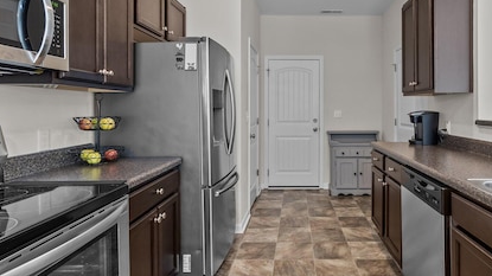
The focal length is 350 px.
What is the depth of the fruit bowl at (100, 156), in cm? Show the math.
Edge pixels: (79, 156), (121, 155)
Real span ≈ 27.1 cm
Span in pixels = √((121 − 79)² + (156 − 155)²) = 42 px
Distance from the camera = focal length × real span ÷ span in pixels = 350 × 27.1 ÷ 42 = 225.8 cm
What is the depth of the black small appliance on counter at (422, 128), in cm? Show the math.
Edge pixels: (424, 110), (424, 145)
Real span ≈ 32.4 cm
Span in pixels = 145 − 110 = 35 px
Distance from the camera = focal length × real span ÷ span in pixels = 350 × 32.4 ÷ 35 = 324.0 cm
